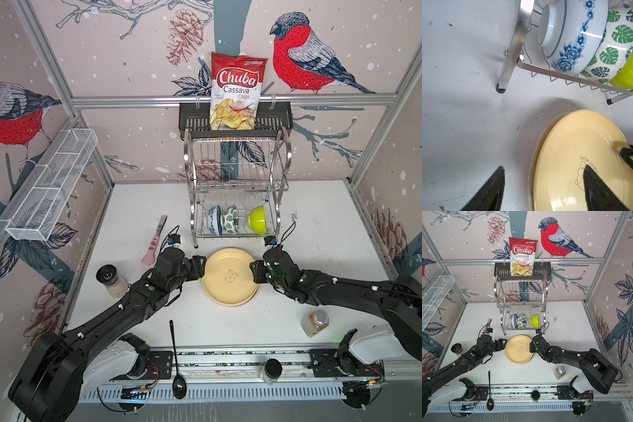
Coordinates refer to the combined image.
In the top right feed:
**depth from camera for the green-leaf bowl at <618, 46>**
6.4 in

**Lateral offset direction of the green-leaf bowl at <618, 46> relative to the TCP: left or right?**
right

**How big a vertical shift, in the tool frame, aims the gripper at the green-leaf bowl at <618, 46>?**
3.2 in up

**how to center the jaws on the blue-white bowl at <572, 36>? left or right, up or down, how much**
1.4 in to the right, then 3.6 in up

